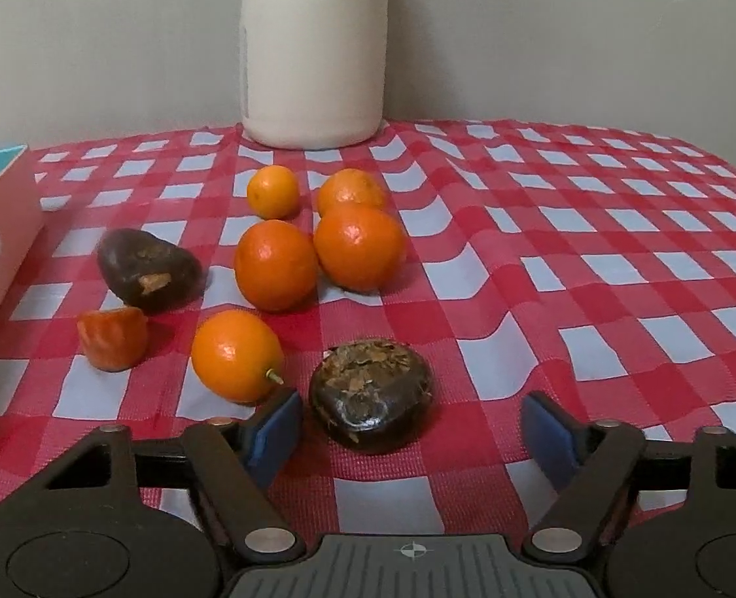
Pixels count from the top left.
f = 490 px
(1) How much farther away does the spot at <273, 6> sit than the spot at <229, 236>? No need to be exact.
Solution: 2 in.
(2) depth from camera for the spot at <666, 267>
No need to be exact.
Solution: 10 in.
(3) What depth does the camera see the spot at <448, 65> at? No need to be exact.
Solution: 19 in.
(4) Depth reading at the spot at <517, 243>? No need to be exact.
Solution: 11 in.
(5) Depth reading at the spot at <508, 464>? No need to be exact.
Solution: 6 in.
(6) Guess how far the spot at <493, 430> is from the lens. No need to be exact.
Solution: 6 in.
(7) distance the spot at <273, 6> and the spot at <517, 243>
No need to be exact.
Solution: 10 in.
